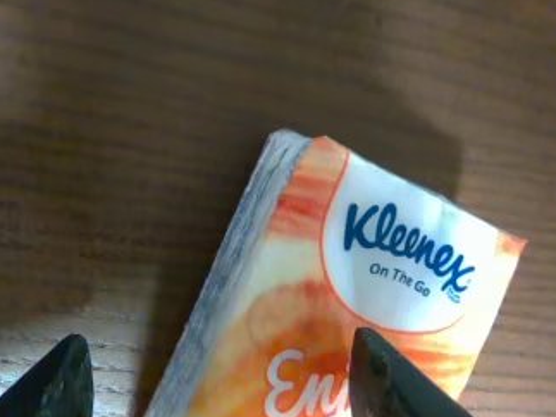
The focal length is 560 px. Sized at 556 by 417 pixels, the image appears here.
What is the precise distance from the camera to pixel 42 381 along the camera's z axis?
0.252 feet

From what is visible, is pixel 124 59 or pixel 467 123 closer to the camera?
pixel 124 59

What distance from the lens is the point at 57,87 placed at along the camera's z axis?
0.099 meters

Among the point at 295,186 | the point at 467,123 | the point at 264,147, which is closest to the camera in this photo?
the point at 295,186

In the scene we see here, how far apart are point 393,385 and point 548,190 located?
0.091m

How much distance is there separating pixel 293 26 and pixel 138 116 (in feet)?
0.123

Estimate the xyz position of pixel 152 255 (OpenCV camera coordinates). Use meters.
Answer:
(-0.026, 0.010, 0.112)

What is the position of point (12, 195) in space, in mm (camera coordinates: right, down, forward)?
(-50, -2, 99)

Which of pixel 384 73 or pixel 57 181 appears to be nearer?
pixel 57 181

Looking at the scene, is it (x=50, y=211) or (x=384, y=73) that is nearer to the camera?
(x=50, y=211)

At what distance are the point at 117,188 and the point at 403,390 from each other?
2.47 inches

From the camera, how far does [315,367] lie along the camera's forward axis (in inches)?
3.85

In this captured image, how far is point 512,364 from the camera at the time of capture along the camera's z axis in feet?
0.504

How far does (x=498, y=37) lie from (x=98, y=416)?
0.404ft

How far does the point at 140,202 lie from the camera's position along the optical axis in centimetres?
10.9

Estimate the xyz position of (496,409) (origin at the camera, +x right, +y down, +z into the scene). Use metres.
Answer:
(0.056, 0.052, 0.154)

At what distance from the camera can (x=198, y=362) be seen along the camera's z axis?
95 millimetres

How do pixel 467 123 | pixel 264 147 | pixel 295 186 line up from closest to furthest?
pixel 295 186
pixel 264 147
pixel 467 123

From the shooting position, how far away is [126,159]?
0.107 meters

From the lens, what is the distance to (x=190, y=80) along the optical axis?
10.9 centimetres

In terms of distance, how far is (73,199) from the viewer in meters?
0.104

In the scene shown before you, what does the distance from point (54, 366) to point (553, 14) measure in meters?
0.136

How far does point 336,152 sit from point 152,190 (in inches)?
1.52
